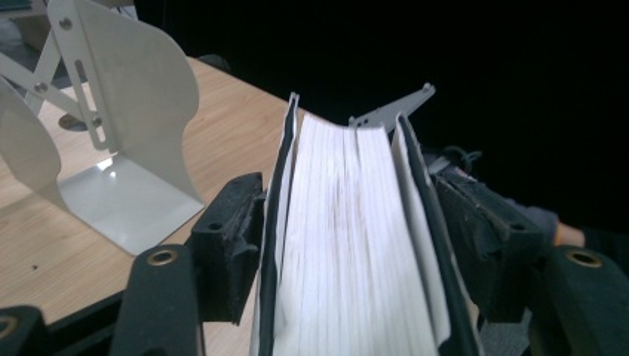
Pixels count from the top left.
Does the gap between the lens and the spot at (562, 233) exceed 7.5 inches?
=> yes
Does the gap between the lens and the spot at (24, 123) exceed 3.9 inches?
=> yes
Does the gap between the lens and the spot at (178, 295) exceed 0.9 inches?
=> yes
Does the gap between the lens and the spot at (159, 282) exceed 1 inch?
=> yes
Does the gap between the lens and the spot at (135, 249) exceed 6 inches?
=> yes
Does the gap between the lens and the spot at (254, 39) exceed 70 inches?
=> no
